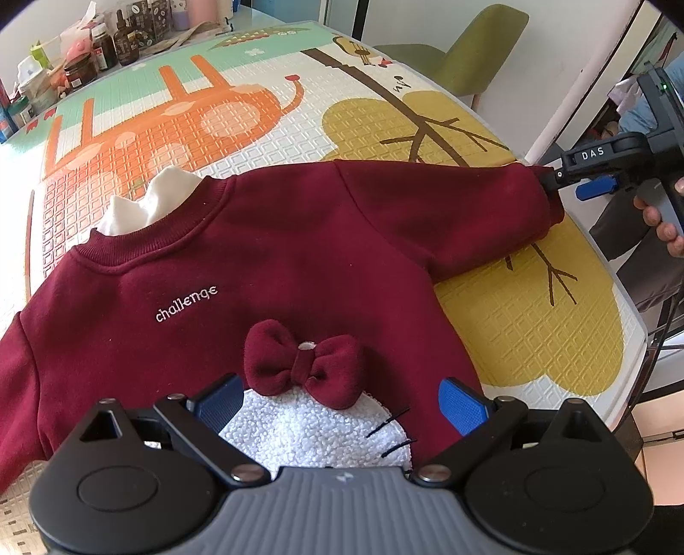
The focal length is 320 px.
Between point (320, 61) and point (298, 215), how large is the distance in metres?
0.39

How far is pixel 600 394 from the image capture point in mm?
234

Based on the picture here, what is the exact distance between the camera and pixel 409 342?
0.649ft

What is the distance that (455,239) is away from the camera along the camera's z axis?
25.4 cm

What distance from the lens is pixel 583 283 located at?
0.947 feet

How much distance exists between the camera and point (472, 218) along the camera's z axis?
268 mm

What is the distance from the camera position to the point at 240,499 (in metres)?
0.05

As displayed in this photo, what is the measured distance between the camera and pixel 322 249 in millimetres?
229

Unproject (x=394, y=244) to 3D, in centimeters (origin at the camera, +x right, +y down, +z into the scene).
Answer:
(3.7, -4.1, 22.7)

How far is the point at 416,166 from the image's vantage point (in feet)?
0.91

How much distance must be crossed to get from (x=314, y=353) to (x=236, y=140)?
9.89 inches

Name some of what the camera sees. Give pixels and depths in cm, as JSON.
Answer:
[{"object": "bow", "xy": [303, 371], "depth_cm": 19.1}, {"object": "play mat", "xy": [265, 127], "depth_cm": 31.4}, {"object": "maroon sweatshirt", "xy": [273, 255], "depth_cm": 22.0}]

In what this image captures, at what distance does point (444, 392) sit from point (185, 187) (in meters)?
0.23

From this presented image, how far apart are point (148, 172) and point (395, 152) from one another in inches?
10.54

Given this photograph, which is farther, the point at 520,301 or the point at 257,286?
the point at 520,301

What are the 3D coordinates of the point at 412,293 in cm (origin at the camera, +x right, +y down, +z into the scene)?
(4.6, -0.5, 20.9)

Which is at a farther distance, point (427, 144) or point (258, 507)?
point (427, 144)

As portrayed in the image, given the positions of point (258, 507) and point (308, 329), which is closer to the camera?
point (258, 507)
